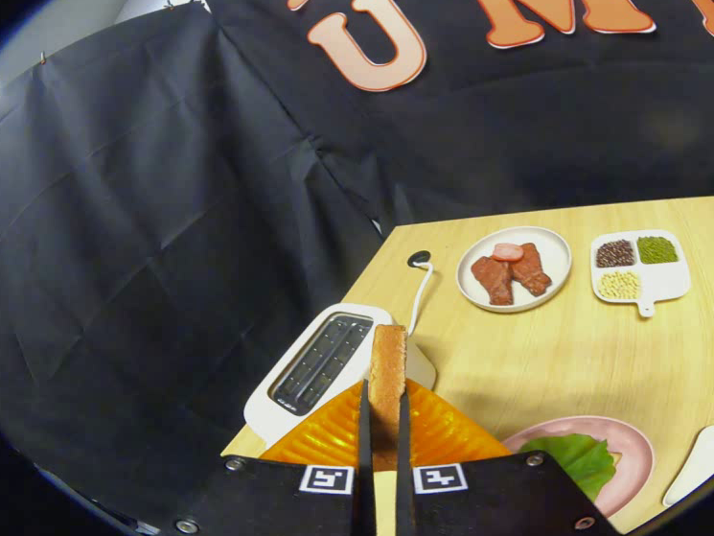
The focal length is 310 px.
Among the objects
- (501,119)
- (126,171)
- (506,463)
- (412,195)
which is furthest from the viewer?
(412,195)

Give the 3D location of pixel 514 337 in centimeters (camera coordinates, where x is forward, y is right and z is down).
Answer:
(39.8, 22.0, 11.6)

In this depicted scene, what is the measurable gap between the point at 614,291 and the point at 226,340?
93.3 centimetres

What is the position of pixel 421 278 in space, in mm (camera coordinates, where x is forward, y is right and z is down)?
(621, 128, 25)

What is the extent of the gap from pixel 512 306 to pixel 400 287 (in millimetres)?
262

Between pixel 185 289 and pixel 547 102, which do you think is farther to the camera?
pixel 185 289

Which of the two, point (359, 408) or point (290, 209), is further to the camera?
point (290, 209)

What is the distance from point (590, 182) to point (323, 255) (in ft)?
2.77

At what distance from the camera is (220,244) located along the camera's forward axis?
85.4cm

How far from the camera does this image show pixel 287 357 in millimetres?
356

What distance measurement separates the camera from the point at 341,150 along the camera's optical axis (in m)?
0.94

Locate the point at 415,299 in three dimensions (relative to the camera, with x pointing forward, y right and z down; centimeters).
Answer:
(53.5, 10.0, 6.3)

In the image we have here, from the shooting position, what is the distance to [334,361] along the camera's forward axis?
1.025 feet

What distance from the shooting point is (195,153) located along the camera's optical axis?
77.2 centimetres

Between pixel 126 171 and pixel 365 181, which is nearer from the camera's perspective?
pixel 126 171

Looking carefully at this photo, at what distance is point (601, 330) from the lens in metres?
0.32

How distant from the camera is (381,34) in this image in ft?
1.78

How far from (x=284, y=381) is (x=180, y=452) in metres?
0.77

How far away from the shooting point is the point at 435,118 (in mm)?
674

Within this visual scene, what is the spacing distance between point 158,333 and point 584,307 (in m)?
0.94

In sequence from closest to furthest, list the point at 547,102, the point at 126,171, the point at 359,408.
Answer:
the point at 359,408
the point at 547,102
the point at 126,171

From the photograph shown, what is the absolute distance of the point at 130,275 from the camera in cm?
66.8

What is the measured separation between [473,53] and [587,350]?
65.2 cm
